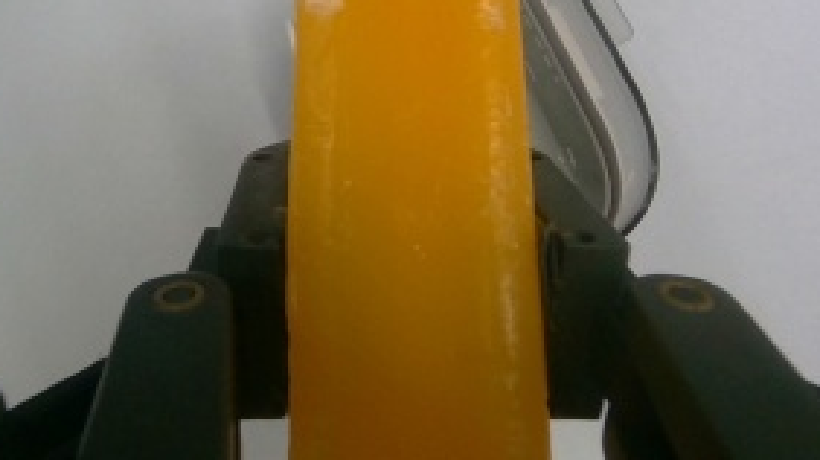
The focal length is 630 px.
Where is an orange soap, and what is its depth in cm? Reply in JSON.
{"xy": [420, 423], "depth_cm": 7.2}
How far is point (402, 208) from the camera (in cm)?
7.6
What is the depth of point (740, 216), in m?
0.233
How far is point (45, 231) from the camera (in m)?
0.222
